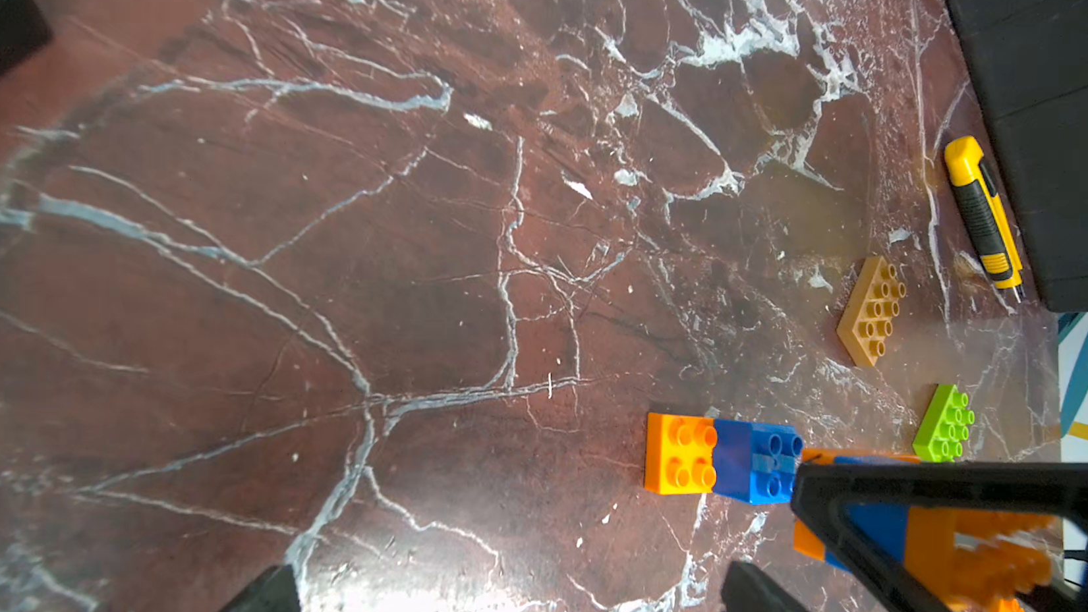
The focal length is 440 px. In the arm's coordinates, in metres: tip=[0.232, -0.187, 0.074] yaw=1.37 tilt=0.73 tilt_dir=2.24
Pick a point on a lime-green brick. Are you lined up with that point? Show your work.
Lime-green brick: pixel (947, 420)
Where the gripper would land, going straight down: (415, 505)
Offset right in the picture ≈ 0.387 m
Offset up in the picture ≈ 0.004 m
Picture right, in the arm's axes = (cos(yaw), sin(yaw)) = (cos(1.37), sin(1.37)) = (0.199, 0.980)
Picture up, in the arm's axes = (-sin(yaw), cos(yaw)) = (-0.980, 0.199)
Move = offset right · picture right + offset up · picture up = 0.387 · (0.199, 0.980) + 0.004 · (-0.980, 0.199) = (0.073, 0.380) m
Goal = tip + move = (0.232, -0.187) + (0.073, 0.380) = (0.305, 0.193) m
Length of the move = √(0.073² + 0.380²) = 0.387 m
Lined up (within 0.02 m)? 0.387 ≥ 0.02, so no
